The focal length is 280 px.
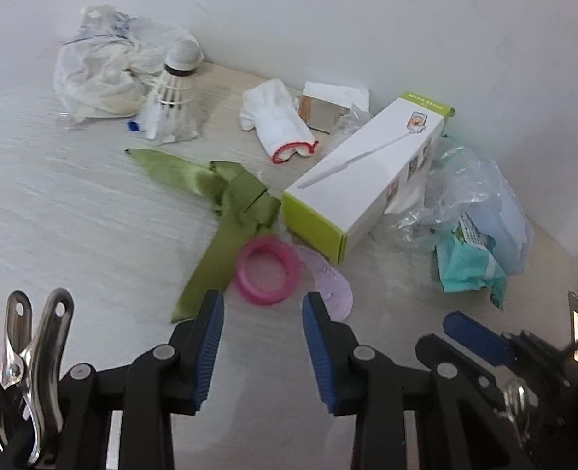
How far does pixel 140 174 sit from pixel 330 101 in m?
0.21

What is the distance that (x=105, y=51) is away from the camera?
0.575ft

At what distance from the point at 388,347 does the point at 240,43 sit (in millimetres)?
333

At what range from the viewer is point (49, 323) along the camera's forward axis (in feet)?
0.16

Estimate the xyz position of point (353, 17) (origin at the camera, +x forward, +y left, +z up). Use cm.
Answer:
(21.5, -7.1, 21.6)

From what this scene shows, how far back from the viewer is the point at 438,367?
70 millimetres

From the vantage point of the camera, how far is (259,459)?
0.14 m

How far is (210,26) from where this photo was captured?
23.9cm

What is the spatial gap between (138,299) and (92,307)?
3.3 centimetres

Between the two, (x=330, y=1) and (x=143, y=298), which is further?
(x=330, y=1)

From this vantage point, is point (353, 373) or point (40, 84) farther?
point (40, 84)

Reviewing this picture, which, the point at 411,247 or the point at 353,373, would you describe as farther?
the point at 411,247

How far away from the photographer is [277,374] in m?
0.17

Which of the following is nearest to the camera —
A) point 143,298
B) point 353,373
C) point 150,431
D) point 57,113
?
point 150,431

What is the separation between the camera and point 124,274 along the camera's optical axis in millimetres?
161

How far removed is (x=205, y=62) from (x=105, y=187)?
20.2cm

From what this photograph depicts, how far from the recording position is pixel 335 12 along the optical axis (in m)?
0.21

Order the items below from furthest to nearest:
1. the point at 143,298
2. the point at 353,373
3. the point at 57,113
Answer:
the point at 57,113 > the point at 143,298 > the point at 353,373

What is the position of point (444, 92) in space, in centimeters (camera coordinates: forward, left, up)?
(26.5, -19.0, 16.4)

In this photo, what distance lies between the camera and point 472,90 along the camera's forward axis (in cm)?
25.1

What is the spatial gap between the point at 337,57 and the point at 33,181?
32.2 centimetres

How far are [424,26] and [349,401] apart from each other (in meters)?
0.32

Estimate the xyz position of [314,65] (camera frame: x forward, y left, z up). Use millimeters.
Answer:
(273, -33, 188)
